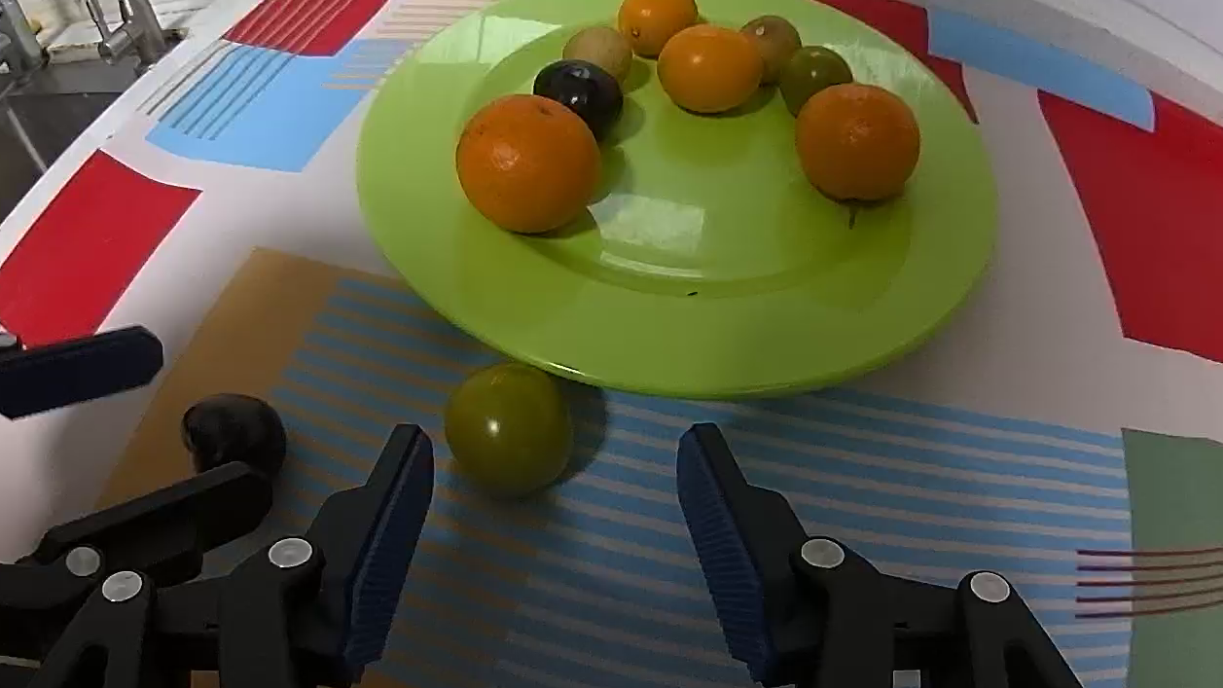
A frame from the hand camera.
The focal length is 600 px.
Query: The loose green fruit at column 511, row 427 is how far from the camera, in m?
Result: Around 0.119m.
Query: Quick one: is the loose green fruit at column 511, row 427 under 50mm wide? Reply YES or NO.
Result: YES.
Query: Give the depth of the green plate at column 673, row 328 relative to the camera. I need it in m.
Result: 0.142m from the camera.
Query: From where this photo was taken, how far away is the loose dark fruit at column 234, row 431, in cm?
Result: About 12.3cm.
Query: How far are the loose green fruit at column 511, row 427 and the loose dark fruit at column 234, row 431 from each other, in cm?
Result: Close to 6.6cm.
